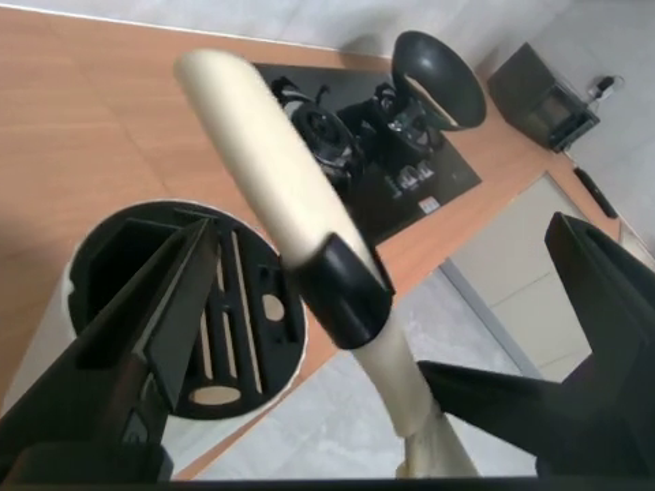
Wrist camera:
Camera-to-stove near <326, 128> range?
78 cm
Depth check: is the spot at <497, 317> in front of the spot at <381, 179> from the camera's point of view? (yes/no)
No
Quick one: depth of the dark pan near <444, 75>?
108 cm
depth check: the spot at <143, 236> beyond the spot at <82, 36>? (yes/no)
No
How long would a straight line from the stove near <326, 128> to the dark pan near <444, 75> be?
46 cm
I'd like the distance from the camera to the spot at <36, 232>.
43 cm
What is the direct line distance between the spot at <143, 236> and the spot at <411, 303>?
177 cm
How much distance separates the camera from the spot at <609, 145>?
171 cm
